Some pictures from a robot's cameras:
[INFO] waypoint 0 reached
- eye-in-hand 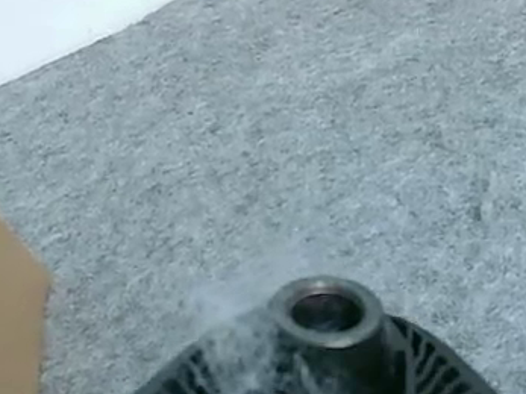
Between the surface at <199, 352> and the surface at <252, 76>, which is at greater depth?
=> surface at <252, 76>
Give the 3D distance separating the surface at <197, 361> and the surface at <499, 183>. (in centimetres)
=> 19.2
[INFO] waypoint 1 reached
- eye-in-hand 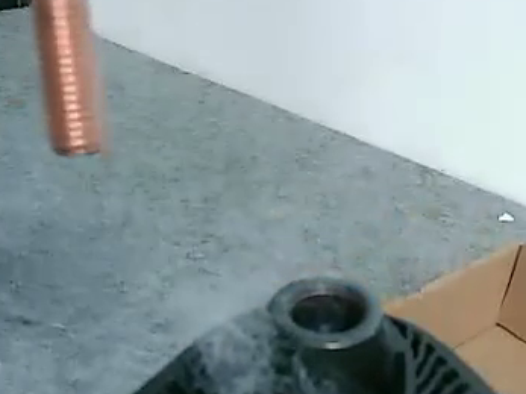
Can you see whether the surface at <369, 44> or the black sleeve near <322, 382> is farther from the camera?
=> surface at <369, 44>
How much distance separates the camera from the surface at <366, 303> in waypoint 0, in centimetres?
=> 11.2
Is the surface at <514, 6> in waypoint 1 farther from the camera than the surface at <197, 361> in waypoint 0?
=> yes
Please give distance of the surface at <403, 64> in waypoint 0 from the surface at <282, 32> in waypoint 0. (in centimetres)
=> 8.5
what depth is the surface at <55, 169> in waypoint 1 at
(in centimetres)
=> 46.5
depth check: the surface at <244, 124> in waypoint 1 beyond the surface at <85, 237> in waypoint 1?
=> yes
